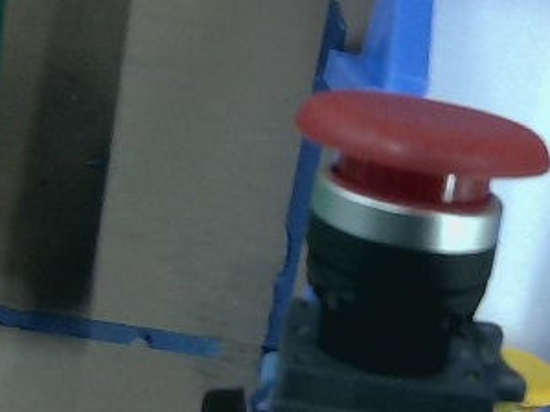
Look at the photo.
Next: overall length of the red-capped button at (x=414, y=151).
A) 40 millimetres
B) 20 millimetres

A)

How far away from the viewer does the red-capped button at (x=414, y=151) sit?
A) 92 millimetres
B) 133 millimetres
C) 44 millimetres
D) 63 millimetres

B)

